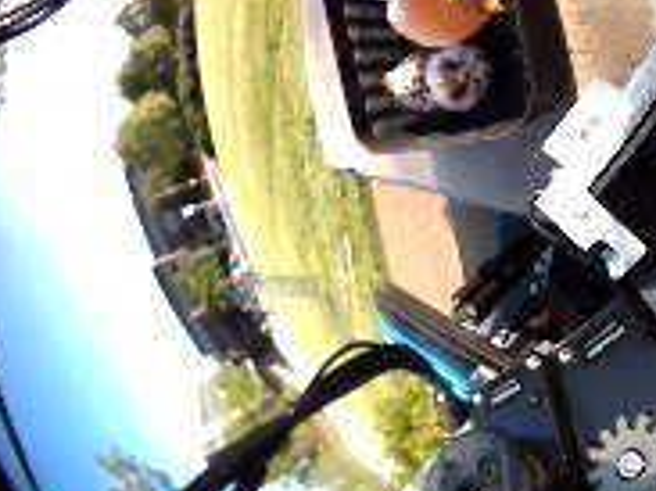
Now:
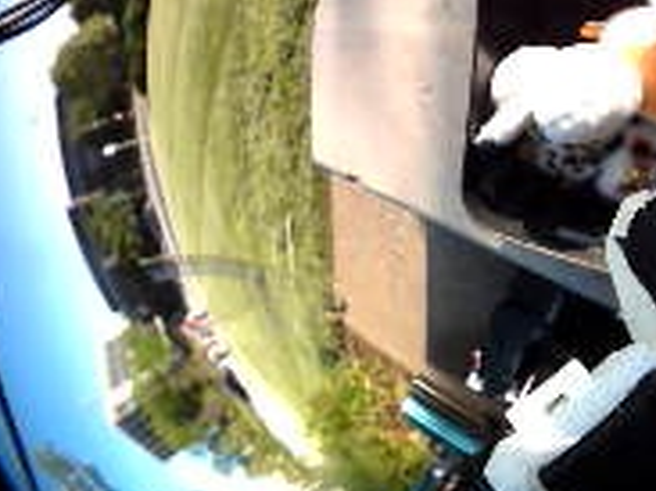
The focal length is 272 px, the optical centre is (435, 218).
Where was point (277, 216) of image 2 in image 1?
[338, 240]
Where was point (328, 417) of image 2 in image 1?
[390, 420]
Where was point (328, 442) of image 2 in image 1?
[390, 444]
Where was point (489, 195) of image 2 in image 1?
[379, 136]
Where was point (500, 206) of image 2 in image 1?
[384, 139]
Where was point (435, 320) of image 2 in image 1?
hidden
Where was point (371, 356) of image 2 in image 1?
hidden
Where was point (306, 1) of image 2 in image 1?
hidden
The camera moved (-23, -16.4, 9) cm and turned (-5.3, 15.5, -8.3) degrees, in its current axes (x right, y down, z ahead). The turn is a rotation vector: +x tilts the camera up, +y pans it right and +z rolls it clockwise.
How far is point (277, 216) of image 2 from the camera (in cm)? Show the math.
In image 1: (338, 240)
Lens distortion: too large to triangulate
Depth by eye ≈ 196.4 cm
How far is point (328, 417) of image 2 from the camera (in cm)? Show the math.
In image 1: (390, 420)
Lens distortion: too large to triangulate
Depth by eye ≈ 161.4 cm
